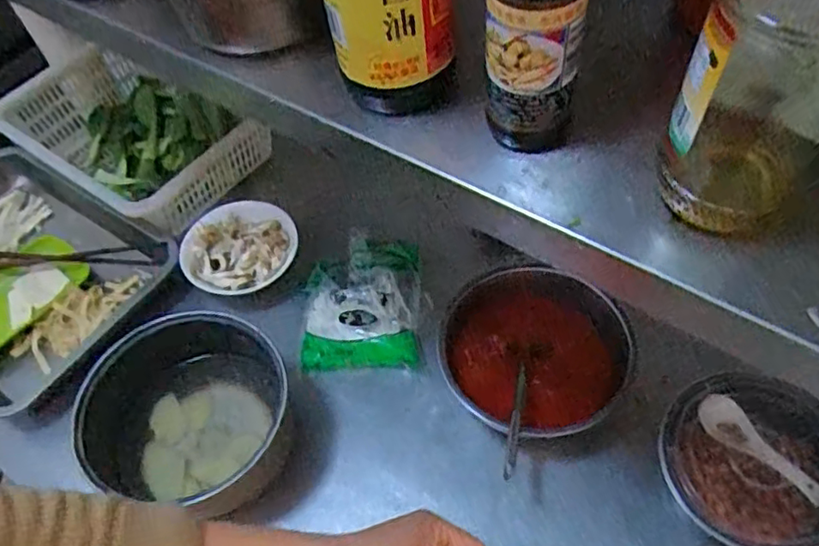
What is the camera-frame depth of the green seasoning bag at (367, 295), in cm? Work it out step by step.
Edge pixels: (360, 234), (360, 370)
Actual size parallel to the image plane ≈ 16.3 cm
Size in pixels = 370 - 234 = 136 px
Focal length ≈ 610 px
Distance from the camera = focal length * actual size / size in pixels = 610 * 16.3 / 136 = 73.1 cm
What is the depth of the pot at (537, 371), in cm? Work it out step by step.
Edge pixels: (488, 272), (587, 433)
Actual size parallel to the image plane ≈ 20.9 cm
Size in pixels = sqrt((587 - 488)^2 + (433 - 272)^2) = 189 px
Distance from the camera = focal length * actual size / size in pixels = 610 * 20.9 / 189 = 67.5 cm
